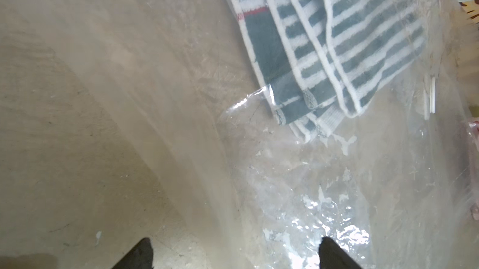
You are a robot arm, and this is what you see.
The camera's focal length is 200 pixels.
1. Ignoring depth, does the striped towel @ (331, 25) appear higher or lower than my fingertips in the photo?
higher
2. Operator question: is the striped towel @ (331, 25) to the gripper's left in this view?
no
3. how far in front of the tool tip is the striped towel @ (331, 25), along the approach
13.0 centimetres
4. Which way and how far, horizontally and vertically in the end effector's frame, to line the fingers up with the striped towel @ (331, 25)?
right by 7.8 centimetres; up by 8.7 centimetres
